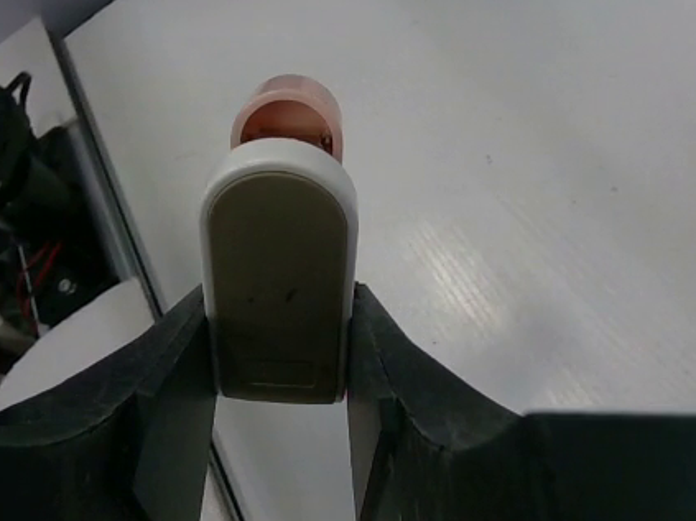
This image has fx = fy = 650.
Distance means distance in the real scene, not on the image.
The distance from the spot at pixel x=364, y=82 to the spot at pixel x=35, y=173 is twenty-six centimetres.
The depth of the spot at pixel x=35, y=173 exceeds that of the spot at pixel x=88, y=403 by forty centimetres.
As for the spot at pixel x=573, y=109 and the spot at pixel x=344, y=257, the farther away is the spot at pixel x=573, y=109.
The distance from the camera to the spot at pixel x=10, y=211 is forty-seven centimetres.
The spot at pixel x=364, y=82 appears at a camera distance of forty-eight centimetres.
